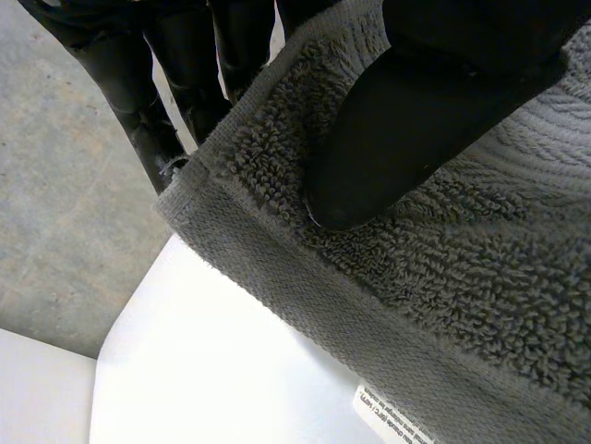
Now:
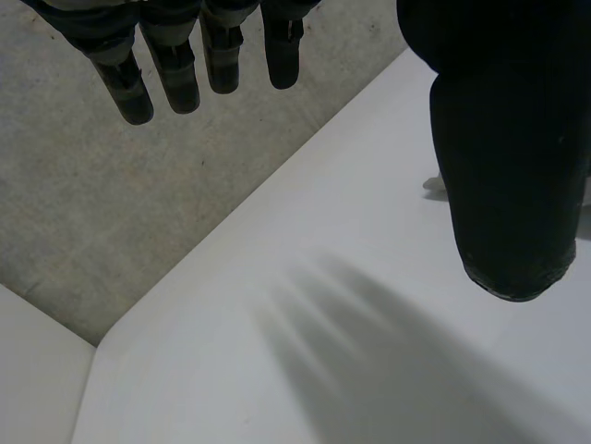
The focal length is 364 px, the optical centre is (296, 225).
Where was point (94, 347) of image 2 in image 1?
[94, 359]
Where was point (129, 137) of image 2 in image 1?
[65, 80]
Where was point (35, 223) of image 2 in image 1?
out of view
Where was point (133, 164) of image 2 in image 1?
[80, 117]
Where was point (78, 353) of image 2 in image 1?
[73, 372]
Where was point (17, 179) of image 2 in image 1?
out of view
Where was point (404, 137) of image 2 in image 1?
out of view
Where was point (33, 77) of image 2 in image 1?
out of view
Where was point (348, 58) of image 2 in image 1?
out of view
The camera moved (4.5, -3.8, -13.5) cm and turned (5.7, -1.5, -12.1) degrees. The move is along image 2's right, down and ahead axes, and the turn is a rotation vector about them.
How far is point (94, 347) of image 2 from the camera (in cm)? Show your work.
Match in image 1: (94, 359)
Lens distortion: small
Corrected for the turn = (94, 359) rotated by (-5.7, 1.5, 12.1) degrees = (71, 353)
Parallax in x = 71 - 94 = -23 px
Pixels from centre = 71 - 296 = -225 px
Depth = (focal length × move right - pixels from centre × move ahead) / parallax = (364 × 4.5 - (-225) × (-13.5)) / (-23) = (1638 - 3037.5) / (-23) = -1399.5 / (-23) = 60.8 cm
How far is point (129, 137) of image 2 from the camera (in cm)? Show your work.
Match in image 1: (65, 80)
Lens distortion: small
Corrected for the turn = (65, 80) rotated by (-5.7, 1.5, 12.1) degrees = (116, 81)
Parallax in y = 81 - 137 = -56 px
Pixels from centre = 81 - 225 = -144 px
Depth = (focal length × move down - pixels from centre × move ahead) / parallax = (364 × (-3.8) - (-144) × (-13.5)) / (-56) = (-1383.2 - 1944) / (-56) = -3327.2 / (-56) = 59.4 cm
